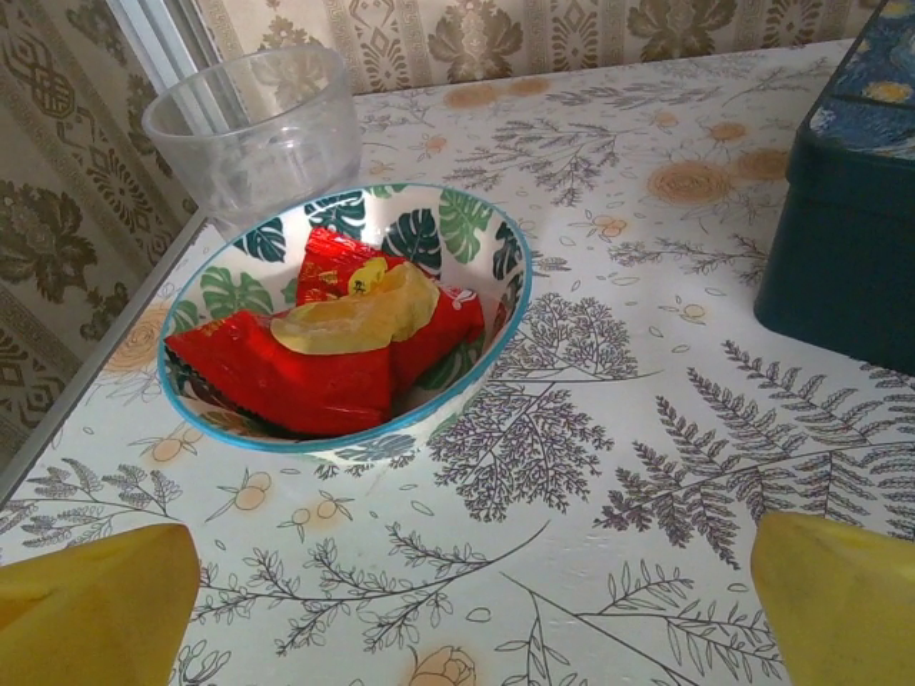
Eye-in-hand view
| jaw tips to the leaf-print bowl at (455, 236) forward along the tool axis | 0.14 metres |
